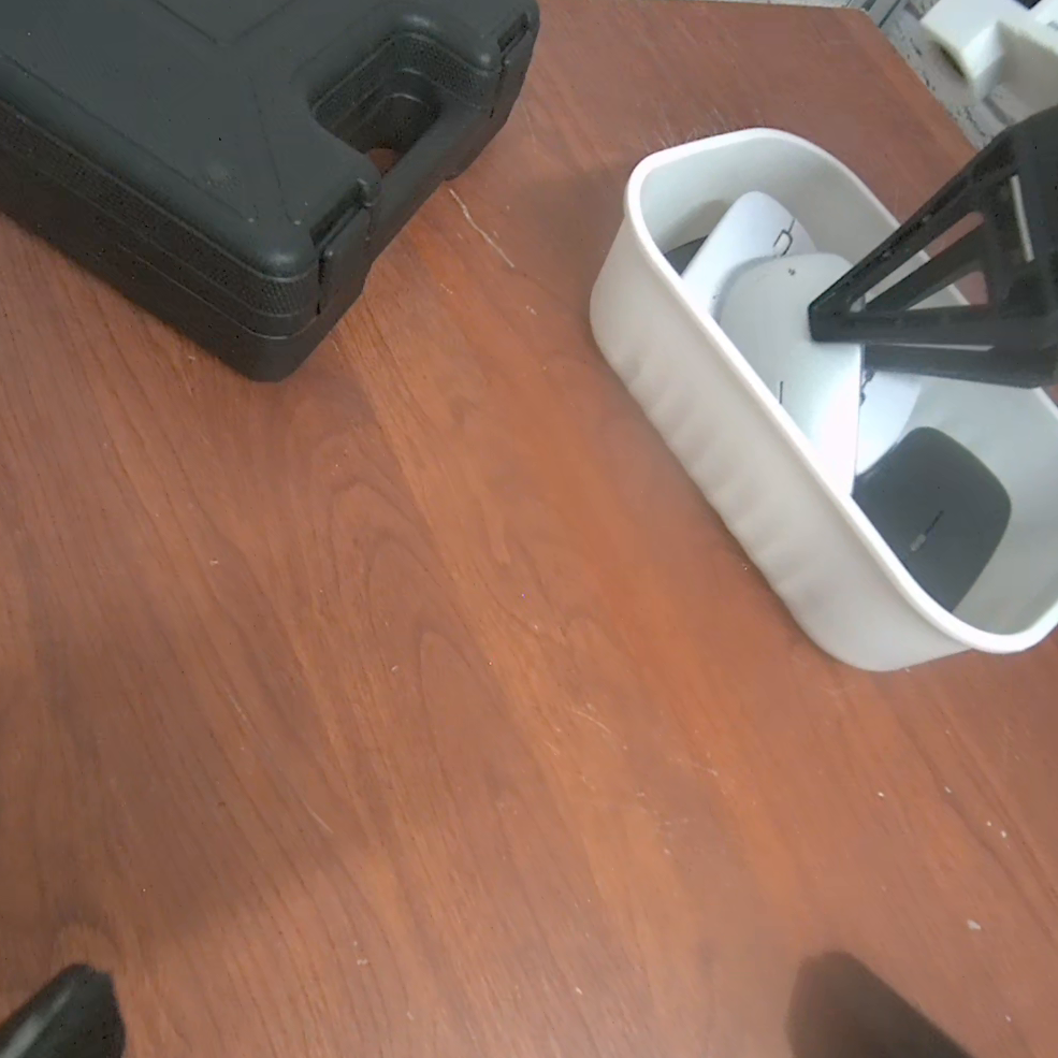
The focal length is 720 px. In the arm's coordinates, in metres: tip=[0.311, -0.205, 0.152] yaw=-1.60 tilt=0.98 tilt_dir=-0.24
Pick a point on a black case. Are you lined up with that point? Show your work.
Black case: pixel (74, 77)
Going straight down, the gripper lands at: (326, 976)
Error right in the image ≈ -0.112 m
Error up in the image ≈ 0.248 m
Image right, in the arm's axes = (cos(yaw), sin(yaw)) = (cos(-1.60), sin(-1.60)) = (-0.029, -1.000)
Image up, in the arm's axes = (-sin(yaw), cos(yaw)) = (1.000, -0.029)
Move = error right × image right + error up × image up = -0.112 × (-0.029, -1.000) + 0.248 × (1.000, -0.029) = (0.251, 0.105) m
Target = tip + move = (0.311, -0.205) + (0.251, 0.105) = (0.562, -0.100) m
Distance to move = √(0.251² + 0.105²) = 0.272 m
Lined up (within 0.02 m)? 0.272 ≥ 0.02, so no
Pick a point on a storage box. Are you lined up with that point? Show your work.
Storage box: pixel (708, 410)
Going straight down, the gripper lands at: (326, 976)
Error right in the image ≈ 0.141 m
Error up in the image ≈ 0.200 m
Image right, in the arm's axes = (cos(yaw), sin(yaw)) = (cos(-1.60), sin(-1.60)) = (-0.029, -1.000)
Image up, in the arm's axes = (-sin(yaw), cos(yaw)) = (1.000, -0.029)
Move = error right × image right + error up × image up = 0.141 × (-0.029, -1.000) + 0.200 × (1.000, -0.029) = (0.196, -0.147) m
Target = tip + move = (0.311, -0.205) + (0.196, -0.147) = (0.507, -0.352) m
Distance to move = √(0.196² + (-0.147)²) = 0.245 m
Lined up (within 0.02 m)? 0.245 ≥ 0.02, so no
